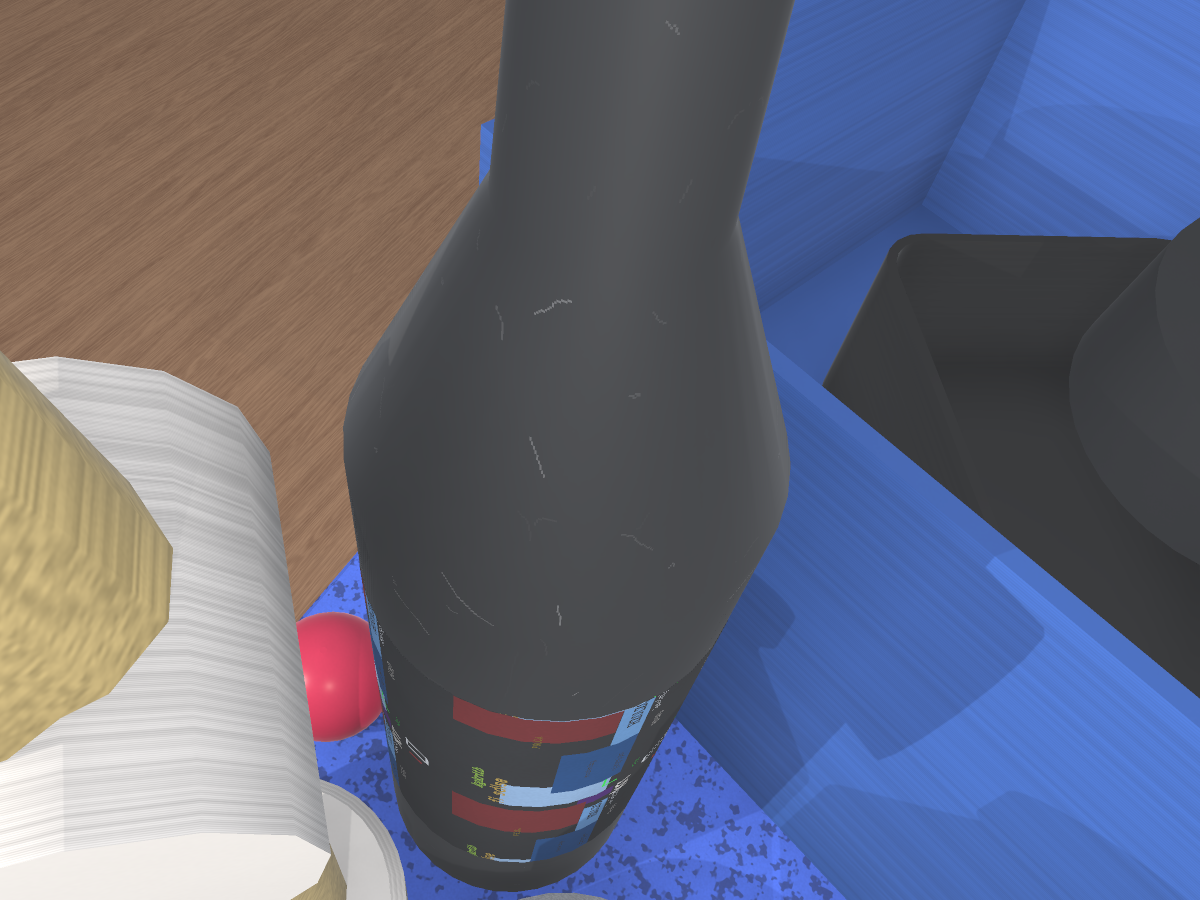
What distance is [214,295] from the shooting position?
1255mm

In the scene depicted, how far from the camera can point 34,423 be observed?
0.287 feet

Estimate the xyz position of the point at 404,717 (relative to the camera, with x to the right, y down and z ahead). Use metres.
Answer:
(-0.041, 0.057, 0.205)

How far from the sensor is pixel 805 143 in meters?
0.357

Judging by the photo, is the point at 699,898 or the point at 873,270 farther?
the point at 873,270

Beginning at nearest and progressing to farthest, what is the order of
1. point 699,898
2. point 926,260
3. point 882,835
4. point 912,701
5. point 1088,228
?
point 912,701
point 882,835
point 699,898
point 926,260
point 1088,228

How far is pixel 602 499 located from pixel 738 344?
2.8 centimetres

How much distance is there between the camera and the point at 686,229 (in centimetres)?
11.0

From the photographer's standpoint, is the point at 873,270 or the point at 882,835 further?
the point at 873,270

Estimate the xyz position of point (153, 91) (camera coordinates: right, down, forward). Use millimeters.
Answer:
(-675, -542, 1469)

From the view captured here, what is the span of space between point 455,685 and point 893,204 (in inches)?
15.11

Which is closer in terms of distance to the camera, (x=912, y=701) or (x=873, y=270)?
(x=912, y=701)

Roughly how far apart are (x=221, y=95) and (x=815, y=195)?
4.420 feet

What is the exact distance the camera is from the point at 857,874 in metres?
0.291

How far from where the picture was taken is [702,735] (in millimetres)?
323

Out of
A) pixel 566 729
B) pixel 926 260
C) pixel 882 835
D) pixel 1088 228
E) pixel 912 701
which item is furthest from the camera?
pixel 1088 228

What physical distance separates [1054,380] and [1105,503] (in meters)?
0.066

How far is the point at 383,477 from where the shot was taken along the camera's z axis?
0.145 metres

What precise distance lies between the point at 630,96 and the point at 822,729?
0.208 metres

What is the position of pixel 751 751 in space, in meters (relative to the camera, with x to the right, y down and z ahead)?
(0.047, 0.094, 0.302)

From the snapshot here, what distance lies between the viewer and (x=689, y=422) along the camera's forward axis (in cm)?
12.9

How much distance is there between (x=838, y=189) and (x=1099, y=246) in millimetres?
104

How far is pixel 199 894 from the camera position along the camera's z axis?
11.3 centimetres
